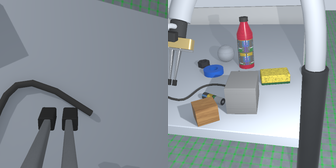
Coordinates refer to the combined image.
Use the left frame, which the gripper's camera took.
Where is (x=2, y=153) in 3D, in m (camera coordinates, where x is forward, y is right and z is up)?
(0.152, -0.074, -0.064)

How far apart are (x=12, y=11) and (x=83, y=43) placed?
80 millimetres

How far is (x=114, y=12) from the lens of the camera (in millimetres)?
198

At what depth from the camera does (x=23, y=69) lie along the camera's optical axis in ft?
0.546

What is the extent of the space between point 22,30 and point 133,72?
0.418 feet

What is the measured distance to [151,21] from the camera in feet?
0.682

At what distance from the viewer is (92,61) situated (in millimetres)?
184

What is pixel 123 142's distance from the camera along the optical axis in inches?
7.09

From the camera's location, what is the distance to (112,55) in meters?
0.190

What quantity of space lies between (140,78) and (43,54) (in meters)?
0.111

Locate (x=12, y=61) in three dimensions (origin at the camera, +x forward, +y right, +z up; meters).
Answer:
(0.165, -0.071, 0.023)

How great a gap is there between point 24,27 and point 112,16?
9.9 cm

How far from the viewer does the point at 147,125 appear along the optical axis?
189mm

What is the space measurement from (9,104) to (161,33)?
18.9 cm

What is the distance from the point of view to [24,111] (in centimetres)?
16.1

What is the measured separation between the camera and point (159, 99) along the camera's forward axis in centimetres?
19.7

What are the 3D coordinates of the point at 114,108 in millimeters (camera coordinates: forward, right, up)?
(183, 33, -26)
